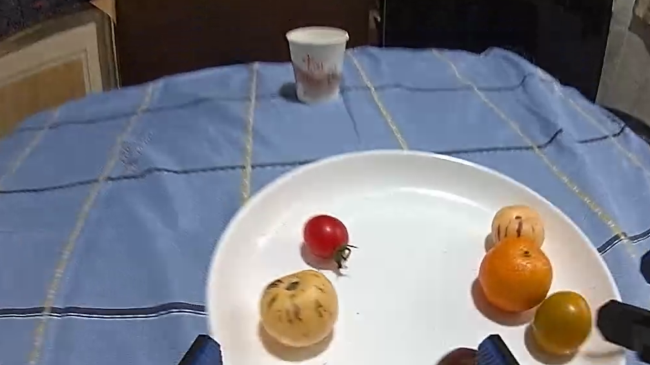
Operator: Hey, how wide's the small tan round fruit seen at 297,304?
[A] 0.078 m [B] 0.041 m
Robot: B
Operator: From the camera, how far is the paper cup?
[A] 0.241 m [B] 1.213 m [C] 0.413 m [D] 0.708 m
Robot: C
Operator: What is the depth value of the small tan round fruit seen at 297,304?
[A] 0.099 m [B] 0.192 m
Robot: B
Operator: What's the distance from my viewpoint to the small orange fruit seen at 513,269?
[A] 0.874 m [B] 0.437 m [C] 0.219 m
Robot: C
